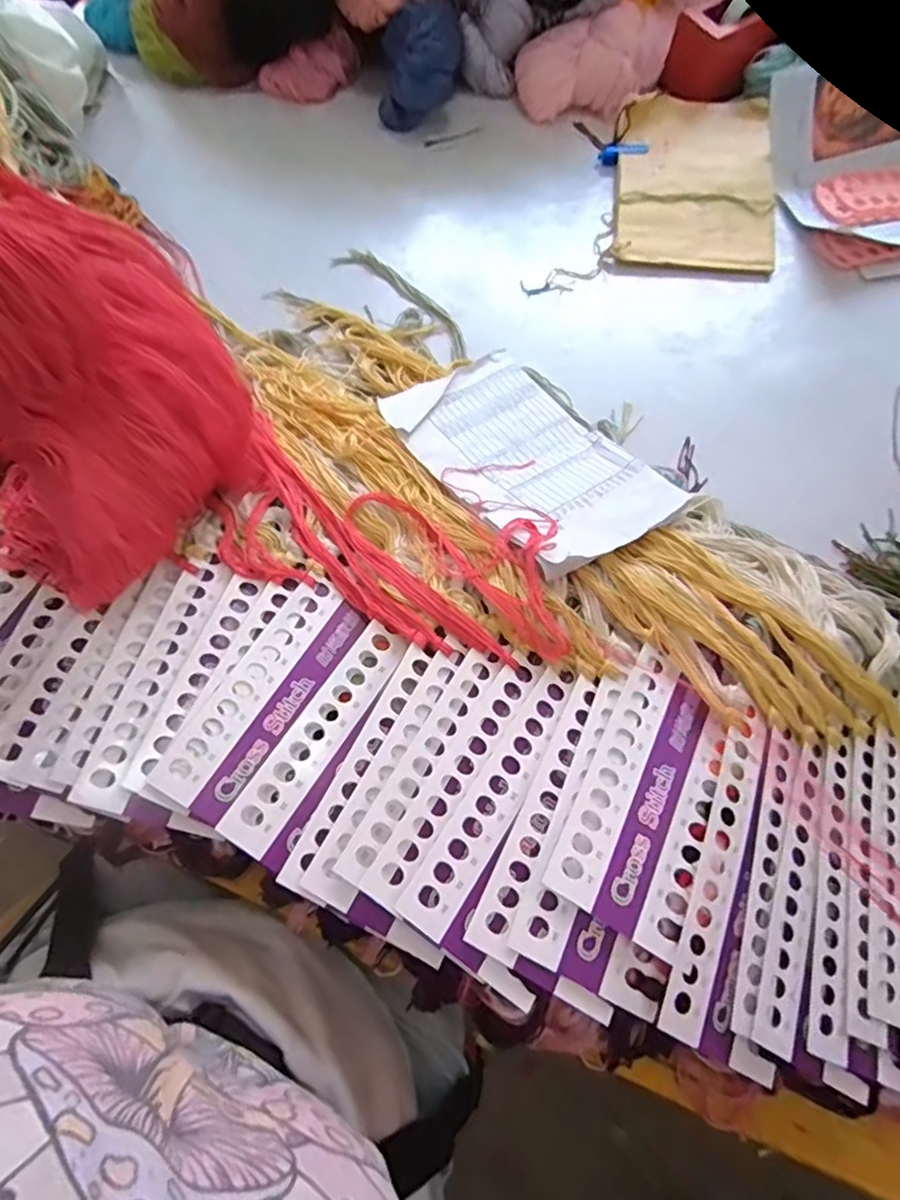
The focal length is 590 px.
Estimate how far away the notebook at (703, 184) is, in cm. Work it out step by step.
Endpoints: (692, 102), (692, 270)
True size ≈ 16.4 cm
Size in the image = 270 - 102 = 168 px
Distance = focal length × true size / size in the image = 590 × 16.4 / 168 = 57.6 cm
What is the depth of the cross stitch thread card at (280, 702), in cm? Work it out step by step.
Endpoints: (362, 617), (191, 817)
True size ≈ 15.7 cm
Size in the image = √((362 - 191)² + (817 - 617)²) = 263 px
Distance = focal length × true size / size in the image = 590 × 15.7 / 263 = 35.2 cm
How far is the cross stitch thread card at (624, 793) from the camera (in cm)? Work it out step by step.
Endpoints: (667, 669), (581, 907)
True size ≈ 14.4 cm
Size in the image = √((667 - 581)² + (907 - 669)²) = 253 px
Distance = focal length × true size / size in the image = 590 × 14.4 / 253 = 33.6 cm
